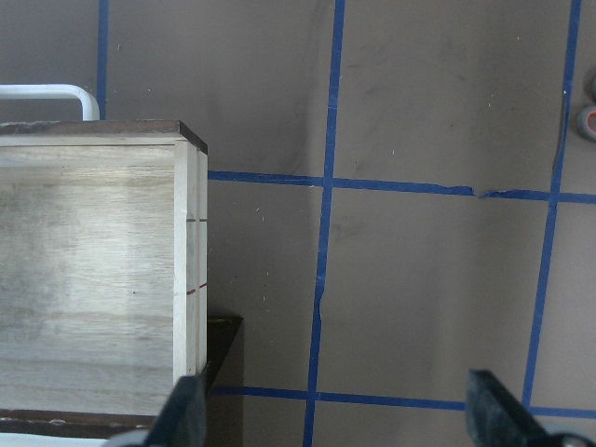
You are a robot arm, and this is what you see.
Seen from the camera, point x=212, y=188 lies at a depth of 18.2 in.
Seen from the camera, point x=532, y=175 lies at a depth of 17.8 in.
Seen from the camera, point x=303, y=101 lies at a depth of 17.7 in.
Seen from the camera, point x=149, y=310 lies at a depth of 13.8 in.
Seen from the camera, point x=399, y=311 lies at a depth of 18.6 in.
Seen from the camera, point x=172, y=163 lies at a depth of 13.2 in.
